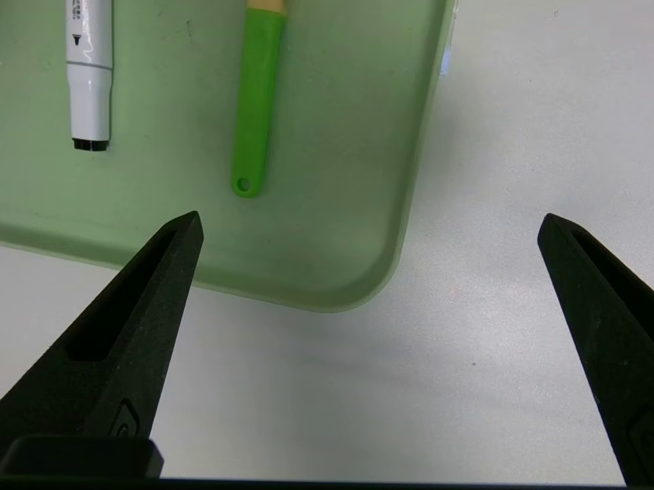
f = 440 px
Q1. depth from camera for pixel [235, 356]
Use millimetres. A rough figure will do. Digits only.
A1. 233

Q2. how far away is pixel [58, 235] from the camera in this shot
Use millimetres. A rough figure will do. Digits only.
A2. 227

Q3. distance camera pixel [413, 448]
Use millimetres. A rough figure will do. Digits only.
A3. 232

Q4. For this image, determine the depth of pixel [242, 298]. Use millimetres. A rough figure will do. Digits only.
A4. 223

Q5. Compare the depth of pixel [31, 424] and pixel [439, 286]; which is closer to the camera?
A5. pixel [31, 424]

Q6. How much distance lies between pixel [619, 325] and pixel [413, 448], point to point (millimetres)? A rough figure will do. Digits only.
A6. 178

Q7. What distance separates pixel [619, 325] from the camera (millimetres)? A rough figure will do. Digits only.
A7. 80

Q8. how far between pixel [235, 356] and pixel [439, 286]
Use millimetres. A rough figure will do. Digits only.
A8. 112

